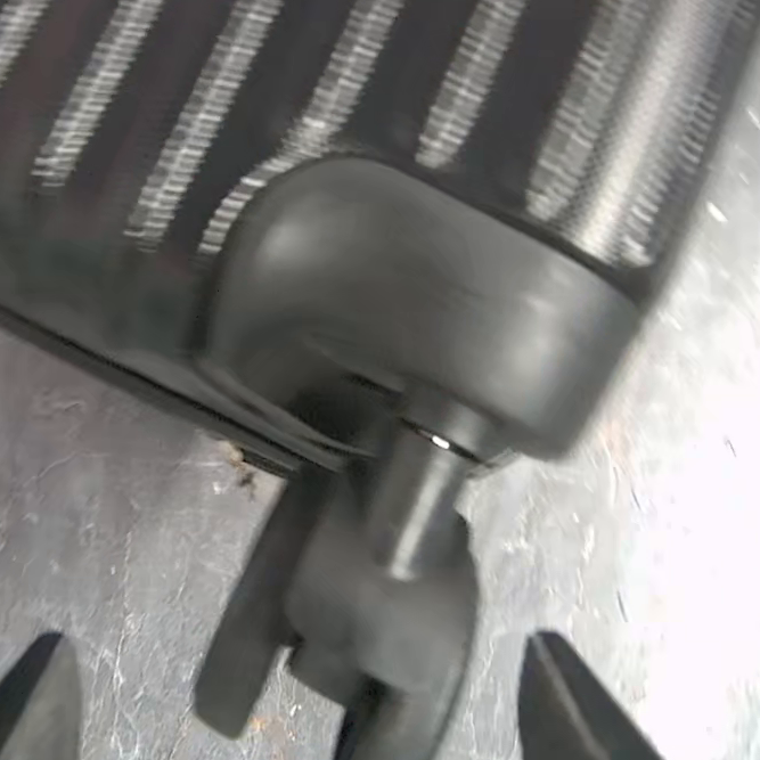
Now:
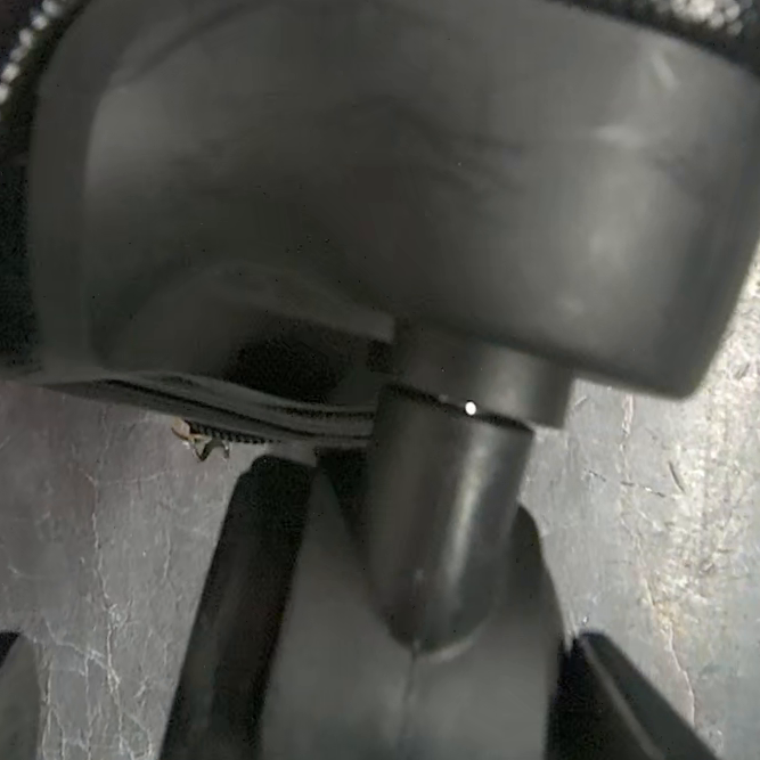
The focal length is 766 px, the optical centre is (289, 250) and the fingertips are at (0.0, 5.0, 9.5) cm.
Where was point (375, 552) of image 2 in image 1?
[369, 514]
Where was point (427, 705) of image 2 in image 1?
[388, 602]
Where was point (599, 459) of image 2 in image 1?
[559, 578]
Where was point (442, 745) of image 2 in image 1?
[394, 626]
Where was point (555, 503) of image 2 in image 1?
[515, 608]
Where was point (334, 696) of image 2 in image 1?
[331, 583]
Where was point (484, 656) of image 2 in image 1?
[429, 587]
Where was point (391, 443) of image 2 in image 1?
[390, 453]
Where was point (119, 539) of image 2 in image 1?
[145, 558]
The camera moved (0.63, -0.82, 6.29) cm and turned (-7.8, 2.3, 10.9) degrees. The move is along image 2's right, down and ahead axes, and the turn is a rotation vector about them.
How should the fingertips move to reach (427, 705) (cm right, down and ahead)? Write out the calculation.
Match in image 1: (388, 602)
Lens distortion: small
Corrected for the turn = (388, 602) rotated by (7.8, -2.3, -10.9) degrees = (405, 461)
Disparity in y = 461 − 705 = -244 px
Pixels from centre = 461 − 250 = 211 px
Depth = (focal length × move down − pixels from centre × move ahead) / disparity = (766 × (-0.82) − 211 × 6.29) / (-244) = (-628.12 − 1327.19) / (-244) = -1955.31 / (-244) = 8.0 cm
Right of the camera ≈ 1.4 cm
Down from the camera ≈ 4.5 cm
Offset = (right, down, depth) − fingertips = (1.4, 4.5, 8.0) − (0.0, 5.0, 9.5) = (1.4, -0.5, -1.5) cm
Would closing now pinch that exact spot? maybe
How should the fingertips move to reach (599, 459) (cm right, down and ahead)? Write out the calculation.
Match in image 1: (559, 578)
Lens distortion: small, but non-square pixels can throw off triangulation
Estimated depth ≈ 26.5 cm
Right of the camera ≈ 10.7 cm
Down from the camera ≈ 6.8 cm
Offset = (right, down, depth) − fingertips = (10.7, 6.8, 26.5) − (0.0, 5.0, 9.5) = (10.7, 1.8, 17.0) cm
Would closing now pinch that exact spot? no
